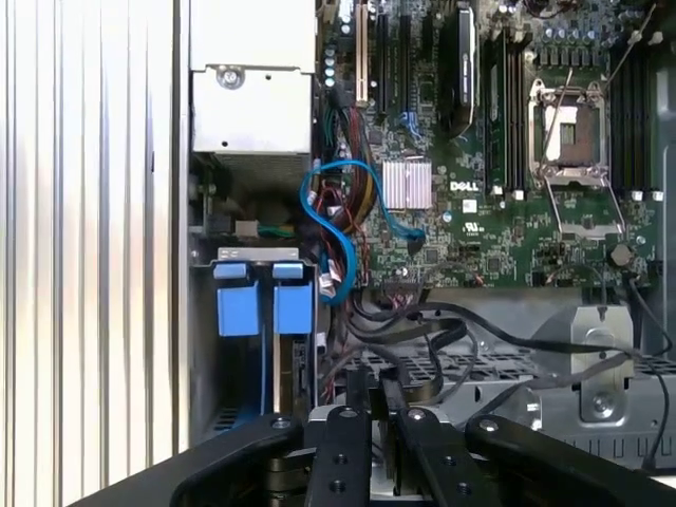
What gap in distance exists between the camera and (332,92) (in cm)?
31.3

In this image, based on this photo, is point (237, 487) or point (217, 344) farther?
point (217, 344)

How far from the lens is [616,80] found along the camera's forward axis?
39.1 centimetres

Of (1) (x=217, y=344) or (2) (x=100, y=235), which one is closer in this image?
(1) (x=217, y=344)

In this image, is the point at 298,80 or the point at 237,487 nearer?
the point at 237,487

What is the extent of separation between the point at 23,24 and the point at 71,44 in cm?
4.3

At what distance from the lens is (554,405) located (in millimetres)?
304

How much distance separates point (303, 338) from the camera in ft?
0.776

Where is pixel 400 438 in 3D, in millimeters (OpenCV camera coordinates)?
(16, 45, 104)

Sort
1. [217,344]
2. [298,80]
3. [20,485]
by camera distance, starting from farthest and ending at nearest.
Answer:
[20,485], [217,344], [298,80]

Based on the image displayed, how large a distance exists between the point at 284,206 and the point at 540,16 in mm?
295

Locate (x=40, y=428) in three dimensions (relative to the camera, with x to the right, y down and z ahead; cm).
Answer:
(-25.9, 14.8, 36.2)

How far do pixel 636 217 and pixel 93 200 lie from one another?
50.3 centimetres

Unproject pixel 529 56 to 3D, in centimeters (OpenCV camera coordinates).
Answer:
(17.7, -18.6, 38.0)

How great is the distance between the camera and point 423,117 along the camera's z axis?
376mm

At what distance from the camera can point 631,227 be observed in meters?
0.394

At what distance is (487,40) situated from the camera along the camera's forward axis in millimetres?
371

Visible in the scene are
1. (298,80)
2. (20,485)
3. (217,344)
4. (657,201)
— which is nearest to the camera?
(298,80)

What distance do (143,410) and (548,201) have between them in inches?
16.39

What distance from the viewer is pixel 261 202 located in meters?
0.355

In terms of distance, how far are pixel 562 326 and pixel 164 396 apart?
34.0cm

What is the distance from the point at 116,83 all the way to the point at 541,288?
43.7 cm

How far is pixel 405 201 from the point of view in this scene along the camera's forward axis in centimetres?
37.1
